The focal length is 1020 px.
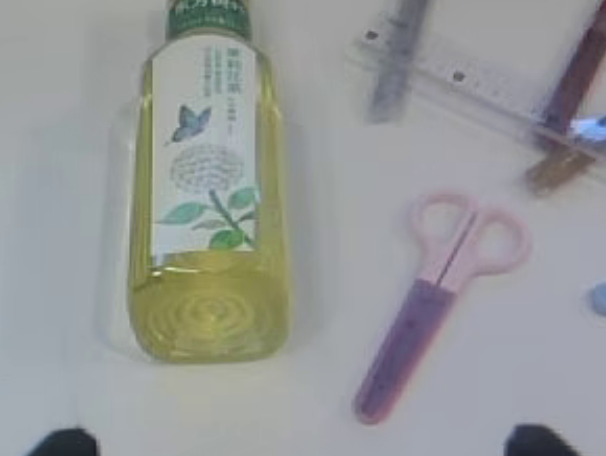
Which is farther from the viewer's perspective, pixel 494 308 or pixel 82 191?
pixel 82 191

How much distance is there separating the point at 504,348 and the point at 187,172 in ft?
0.480

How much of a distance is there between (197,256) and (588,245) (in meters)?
0.184

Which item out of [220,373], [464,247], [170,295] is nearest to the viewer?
[170,295]

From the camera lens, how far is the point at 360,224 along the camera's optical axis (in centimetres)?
45.6

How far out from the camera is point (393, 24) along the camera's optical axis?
53.4cm

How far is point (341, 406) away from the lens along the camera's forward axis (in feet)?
1.309

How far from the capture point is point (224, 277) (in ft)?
1.198

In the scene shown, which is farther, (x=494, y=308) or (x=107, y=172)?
(x=107, y=172)

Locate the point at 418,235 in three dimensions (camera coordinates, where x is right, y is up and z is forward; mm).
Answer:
(51, -3, 453)

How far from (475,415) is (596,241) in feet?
0.348

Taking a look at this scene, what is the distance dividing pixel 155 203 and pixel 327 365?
0.311ft

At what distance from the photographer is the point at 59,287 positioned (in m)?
0.432

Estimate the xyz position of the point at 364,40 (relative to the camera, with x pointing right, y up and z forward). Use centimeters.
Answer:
(3.2, 9.6, 52.9)

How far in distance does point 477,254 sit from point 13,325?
198 millimetres

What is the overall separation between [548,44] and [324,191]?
0.508 feet

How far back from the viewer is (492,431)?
394mm

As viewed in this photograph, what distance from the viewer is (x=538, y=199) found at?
0.468 metres

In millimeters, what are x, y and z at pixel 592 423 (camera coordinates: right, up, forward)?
(111, -75, 398)

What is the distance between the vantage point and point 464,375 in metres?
0.410

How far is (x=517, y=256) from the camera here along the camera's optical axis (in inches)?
17.59

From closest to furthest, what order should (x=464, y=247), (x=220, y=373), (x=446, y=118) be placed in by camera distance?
(x=220, y=373) < (x=464, y=247) < (x=446, y=118)

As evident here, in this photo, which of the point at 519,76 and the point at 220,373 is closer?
the point at 220,373
